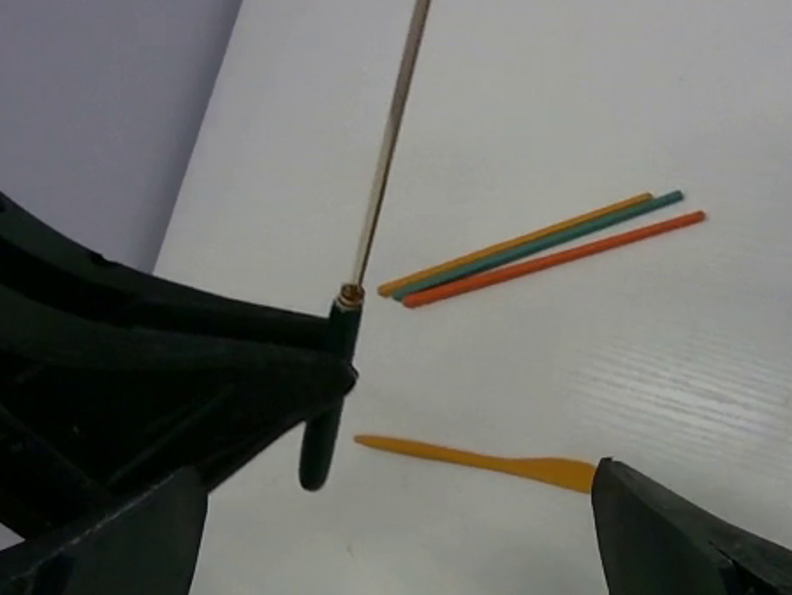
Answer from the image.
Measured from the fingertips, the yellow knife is 19.7 cm away.
